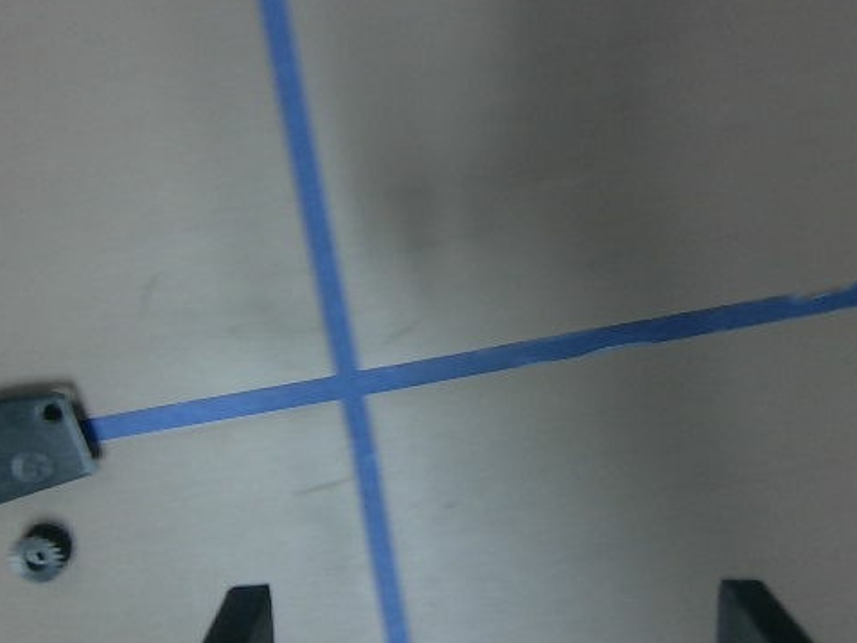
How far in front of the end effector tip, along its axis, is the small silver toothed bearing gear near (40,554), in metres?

Approx. 0.172 meters

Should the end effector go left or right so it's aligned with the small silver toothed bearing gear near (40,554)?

Left

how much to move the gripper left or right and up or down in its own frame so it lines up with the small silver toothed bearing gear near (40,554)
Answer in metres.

Left: 0.171 meters / down: 0.062 meters

